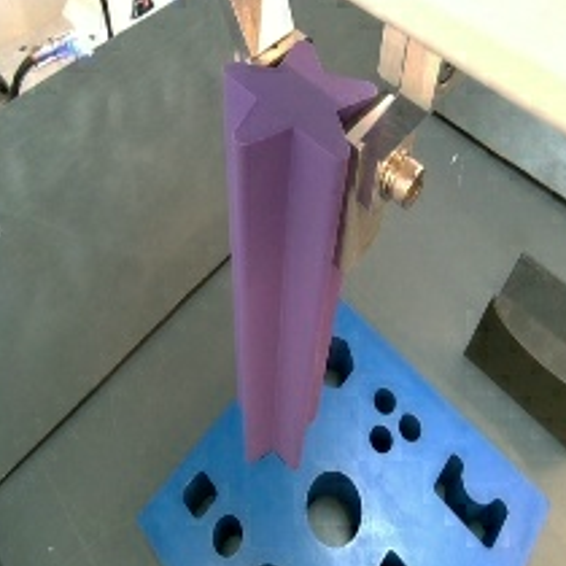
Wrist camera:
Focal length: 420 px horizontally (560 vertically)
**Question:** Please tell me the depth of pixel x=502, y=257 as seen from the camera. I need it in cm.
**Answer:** 49.6cm

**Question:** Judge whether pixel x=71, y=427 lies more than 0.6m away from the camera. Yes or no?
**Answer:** no

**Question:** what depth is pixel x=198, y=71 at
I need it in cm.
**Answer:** 46.8cm

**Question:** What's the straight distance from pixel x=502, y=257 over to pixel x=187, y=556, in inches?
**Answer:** 16.5in

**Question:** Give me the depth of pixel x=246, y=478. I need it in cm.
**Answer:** 33.7cm

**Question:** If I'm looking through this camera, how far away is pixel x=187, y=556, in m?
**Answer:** 0.311m

